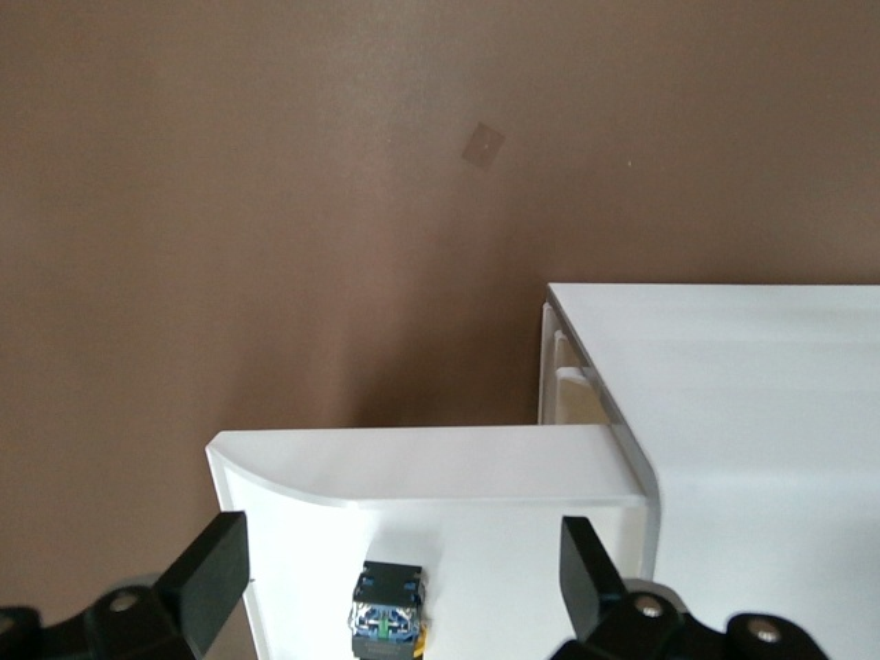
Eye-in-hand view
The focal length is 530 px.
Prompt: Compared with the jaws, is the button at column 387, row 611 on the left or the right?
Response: left

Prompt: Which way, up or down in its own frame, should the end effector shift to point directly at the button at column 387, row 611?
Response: down

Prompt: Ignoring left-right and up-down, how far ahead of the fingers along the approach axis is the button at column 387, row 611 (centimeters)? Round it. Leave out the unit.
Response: 10

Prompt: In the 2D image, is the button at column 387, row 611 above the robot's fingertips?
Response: no

